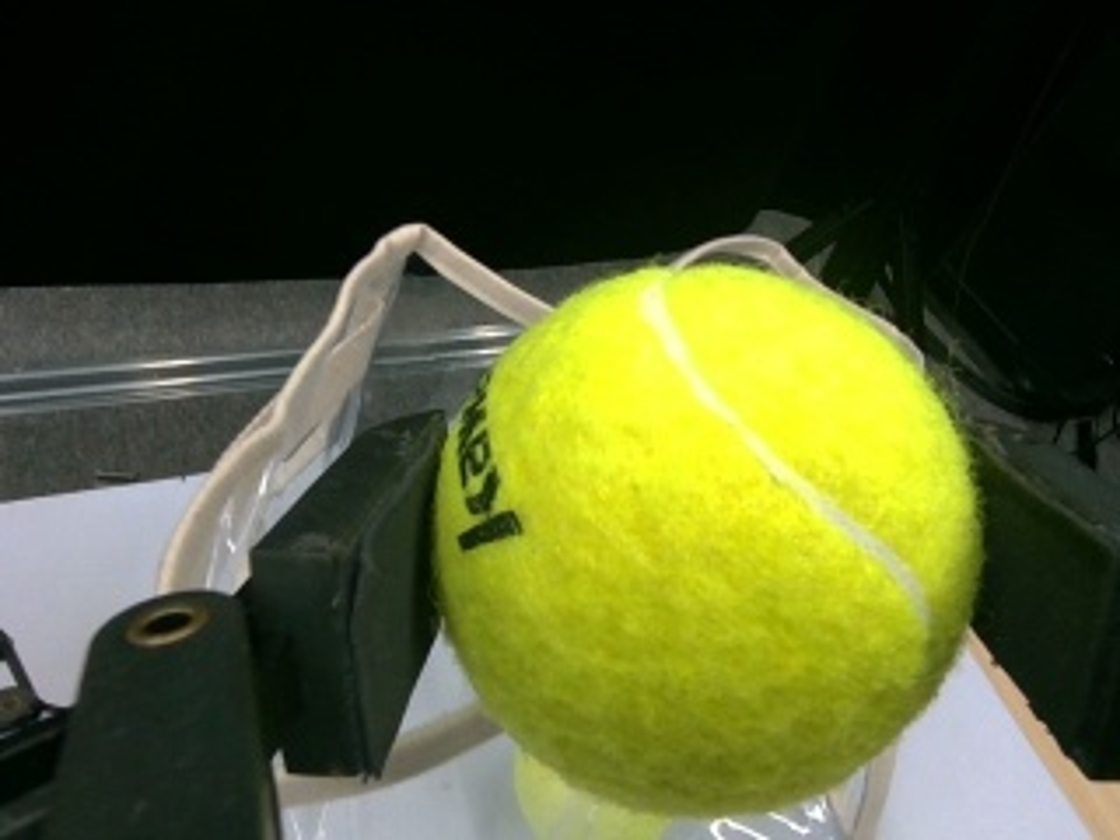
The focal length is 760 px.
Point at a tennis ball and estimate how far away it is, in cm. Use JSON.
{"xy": [708, 516], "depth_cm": 6.9}
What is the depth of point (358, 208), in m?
1.201
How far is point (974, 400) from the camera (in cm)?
154.5
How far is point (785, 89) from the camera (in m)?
1.306
